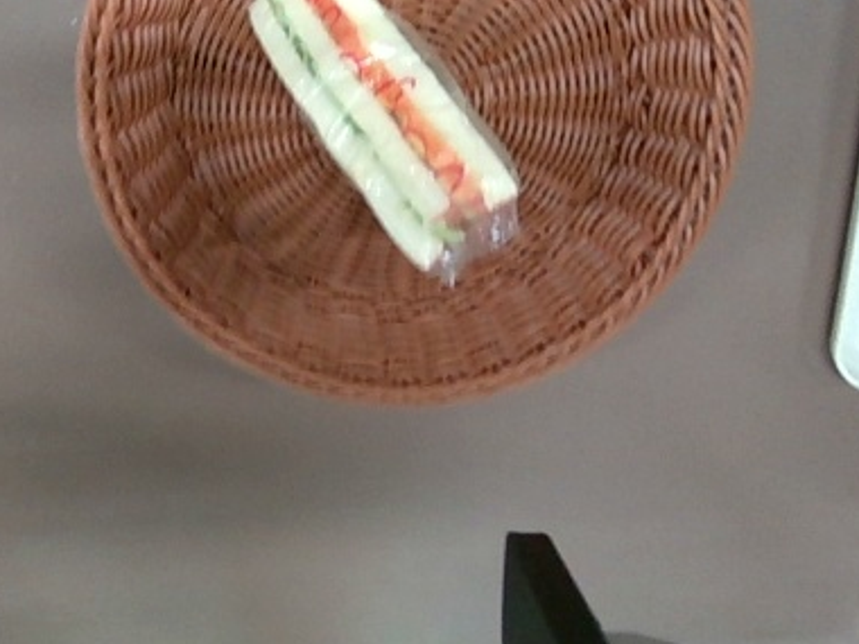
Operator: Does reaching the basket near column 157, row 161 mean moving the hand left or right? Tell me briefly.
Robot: From what I can see, left.
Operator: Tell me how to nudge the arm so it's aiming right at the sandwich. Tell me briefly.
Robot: I'd say 3.7 cm right and 8.2 cm up.
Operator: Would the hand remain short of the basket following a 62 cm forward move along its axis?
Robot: No
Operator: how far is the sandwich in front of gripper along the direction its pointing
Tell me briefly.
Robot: About 19.4 cm, forward only.
